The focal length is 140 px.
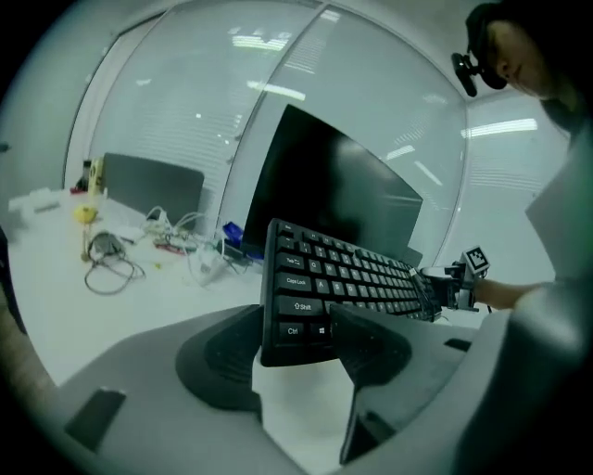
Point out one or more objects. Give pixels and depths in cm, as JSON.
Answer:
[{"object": "keyboard", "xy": [343, 279], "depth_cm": 11.3}]

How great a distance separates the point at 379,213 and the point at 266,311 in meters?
0.447

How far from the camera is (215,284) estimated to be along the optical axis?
324 mm

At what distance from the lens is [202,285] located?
29.3 cm

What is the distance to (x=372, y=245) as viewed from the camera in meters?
0.436

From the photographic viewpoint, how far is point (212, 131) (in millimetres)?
441

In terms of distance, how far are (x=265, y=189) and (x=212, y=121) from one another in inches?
18.91

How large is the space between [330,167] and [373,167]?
0.151 m

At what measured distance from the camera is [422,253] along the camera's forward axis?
621 millimetres

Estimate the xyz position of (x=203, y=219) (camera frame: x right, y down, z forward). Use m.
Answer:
(-0.387, -0.074, 0.515)

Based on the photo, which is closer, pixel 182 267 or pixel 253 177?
pixel 182 267

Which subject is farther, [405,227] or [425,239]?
[425,239]

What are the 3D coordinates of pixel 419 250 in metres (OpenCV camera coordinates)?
(0.714, 0.080, 0.665)

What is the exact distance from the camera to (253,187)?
0.517m

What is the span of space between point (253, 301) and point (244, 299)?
24mm

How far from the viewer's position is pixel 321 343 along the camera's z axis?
0.083 meters

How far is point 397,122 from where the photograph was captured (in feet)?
1.545
